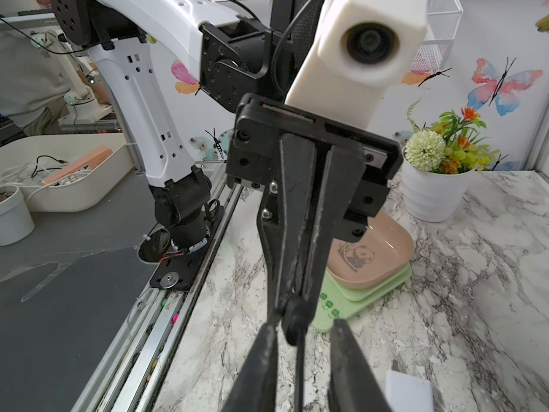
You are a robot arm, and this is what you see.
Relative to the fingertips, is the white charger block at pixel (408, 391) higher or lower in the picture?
Lower.

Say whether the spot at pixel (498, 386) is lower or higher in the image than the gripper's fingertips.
Lower.

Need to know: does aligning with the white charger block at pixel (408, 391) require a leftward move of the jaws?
Nope.

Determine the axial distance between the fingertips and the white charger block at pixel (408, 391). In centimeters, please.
12

